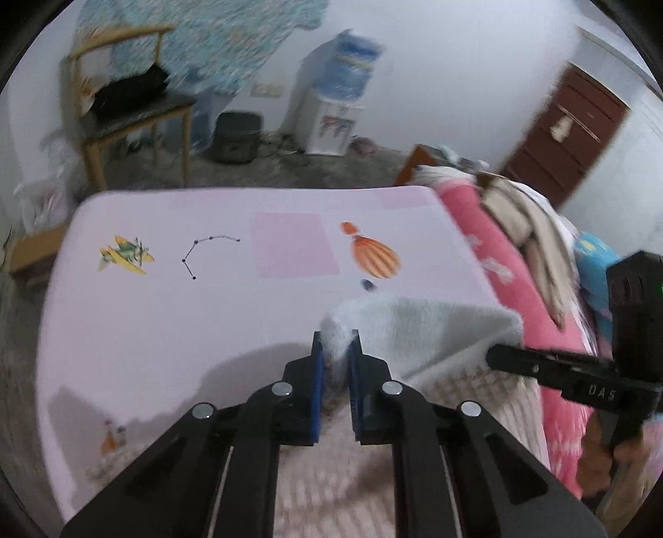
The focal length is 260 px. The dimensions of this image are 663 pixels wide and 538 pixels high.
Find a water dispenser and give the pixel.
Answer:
(336, 108)

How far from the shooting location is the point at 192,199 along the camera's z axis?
27.5cm

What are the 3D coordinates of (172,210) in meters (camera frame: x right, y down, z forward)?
(-0.191, -0.083, 0.256)

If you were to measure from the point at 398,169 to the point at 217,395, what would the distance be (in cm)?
168.6

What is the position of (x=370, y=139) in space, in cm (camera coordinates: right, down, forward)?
(25.7, -91.1, 147.3)

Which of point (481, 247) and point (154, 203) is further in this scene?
point (481, 247)

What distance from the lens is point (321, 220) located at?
0.324 meters

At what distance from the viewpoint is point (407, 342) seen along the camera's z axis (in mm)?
164

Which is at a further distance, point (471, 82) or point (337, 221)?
point (471, 82)

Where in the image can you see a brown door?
[568, 133]

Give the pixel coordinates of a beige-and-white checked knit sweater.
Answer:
[464, 385]

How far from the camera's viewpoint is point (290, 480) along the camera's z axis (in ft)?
0.439

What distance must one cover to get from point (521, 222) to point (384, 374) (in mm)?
477

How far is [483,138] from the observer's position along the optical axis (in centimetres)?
167.3

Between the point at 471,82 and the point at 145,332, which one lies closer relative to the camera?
the point at 145,332

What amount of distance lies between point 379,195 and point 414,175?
0.617 feet

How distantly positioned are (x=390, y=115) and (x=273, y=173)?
860 millimetres

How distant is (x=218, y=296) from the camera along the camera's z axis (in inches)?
8.85

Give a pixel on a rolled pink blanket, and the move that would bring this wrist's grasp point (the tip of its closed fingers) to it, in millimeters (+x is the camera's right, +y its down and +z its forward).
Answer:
(497, 257), offset (281, -72, 234)

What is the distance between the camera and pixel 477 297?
12.46 inches

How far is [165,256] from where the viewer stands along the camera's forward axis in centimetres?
22.4

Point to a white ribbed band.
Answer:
(419, 327)

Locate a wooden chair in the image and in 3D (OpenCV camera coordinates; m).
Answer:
(146,114), at (-0.551, -0.493, 0.491)
